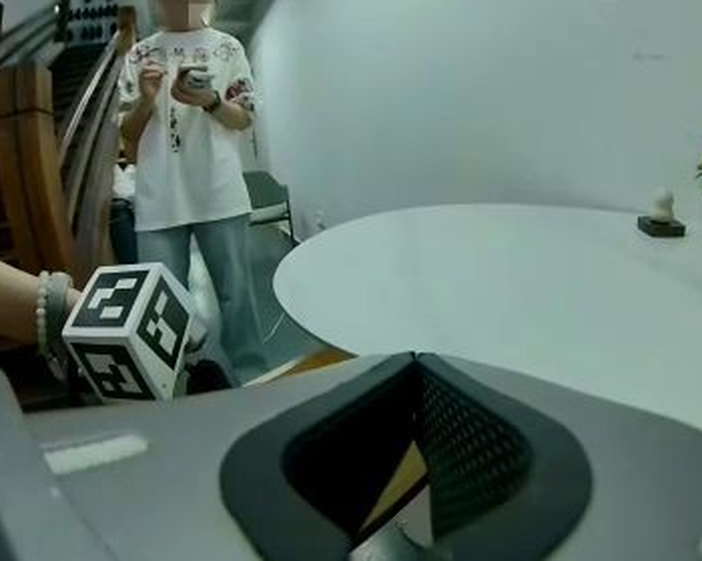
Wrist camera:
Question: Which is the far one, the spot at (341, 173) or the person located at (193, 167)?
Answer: spot at (341, 173)

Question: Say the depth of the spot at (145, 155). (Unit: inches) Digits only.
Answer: 30.4

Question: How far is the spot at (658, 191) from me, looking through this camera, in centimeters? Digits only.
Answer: 29.9

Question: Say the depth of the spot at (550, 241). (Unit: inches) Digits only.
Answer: 15.2

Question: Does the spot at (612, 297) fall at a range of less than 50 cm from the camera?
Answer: yes

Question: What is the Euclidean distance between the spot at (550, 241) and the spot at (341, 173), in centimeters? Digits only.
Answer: 128.9

